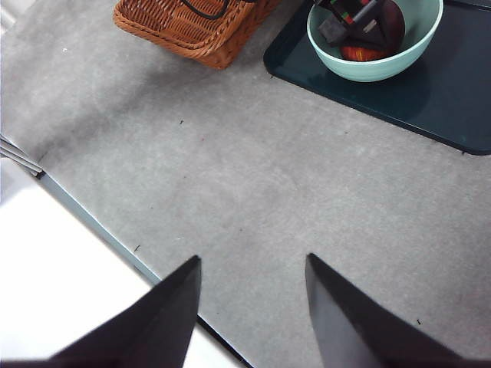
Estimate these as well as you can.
fingertips to the bowl at (368, 66) (cm; positive means right and up and forward) = (10.2, 5.8, 21.6)
